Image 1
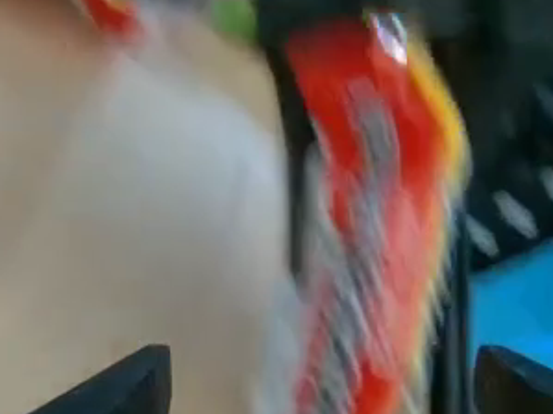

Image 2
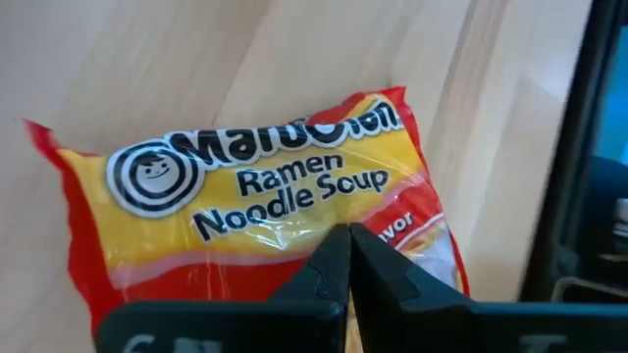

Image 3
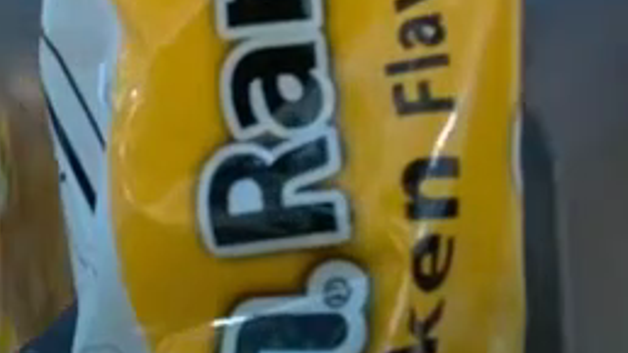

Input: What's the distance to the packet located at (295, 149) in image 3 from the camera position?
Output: About 0.07 meters.
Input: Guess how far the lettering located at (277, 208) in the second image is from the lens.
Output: About 0.11 meters.
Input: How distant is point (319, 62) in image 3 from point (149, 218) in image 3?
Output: About 0.02 meters.
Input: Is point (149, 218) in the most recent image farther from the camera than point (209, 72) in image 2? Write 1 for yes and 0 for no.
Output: 0
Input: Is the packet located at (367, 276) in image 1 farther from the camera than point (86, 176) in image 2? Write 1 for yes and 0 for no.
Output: 1
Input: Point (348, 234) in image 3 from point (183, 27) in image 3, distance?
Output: About 0.02 meters.
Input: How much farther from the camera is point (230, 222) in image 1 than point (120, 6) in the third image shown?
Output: 0.18 meters.
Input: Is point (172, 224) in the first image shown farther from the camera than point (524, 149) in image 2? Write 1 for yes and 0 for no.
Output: 1
